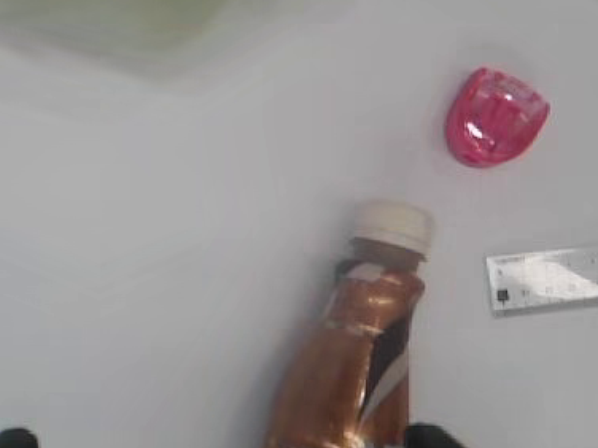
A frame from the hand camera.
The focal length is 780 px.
the pink pencil sharpener physical width ... 3.7 centimetres
camera depth of the pink pencil sharpener ... 34.0 centimetres
